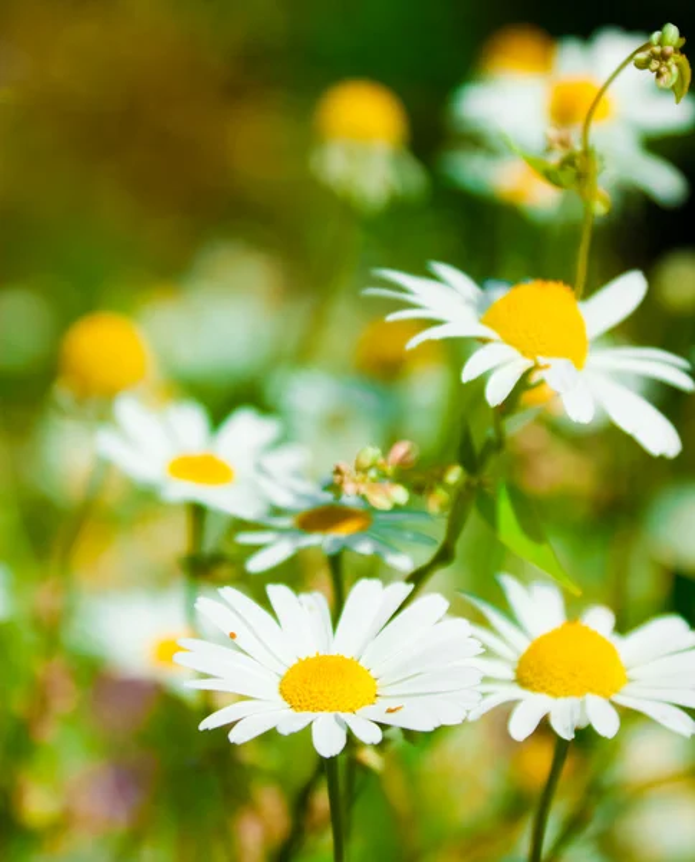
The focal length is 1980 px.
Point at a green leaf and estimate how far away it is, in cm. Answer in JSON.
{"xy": [521, 530], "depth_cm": 29.5}
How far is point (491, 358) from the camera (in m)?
0.293
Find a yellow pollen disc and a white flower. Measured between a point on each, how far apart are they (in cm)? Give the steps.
Yellow pollen disc: at (572, 664), depth ≈ 28.8 cm
White flower: at (336, 664), depth ≈ 27.3 cm
Offset across the image ≈ 3.4 cm
Depth offset = 28.8 − 27.3 = 1.5 cm
Total distance = √(offset across the image² + depth offset²) = √(3.4² + 1.5²) = 3.7 cm
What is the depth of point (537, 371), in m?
0.295
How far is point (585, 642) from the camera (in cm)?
29.2
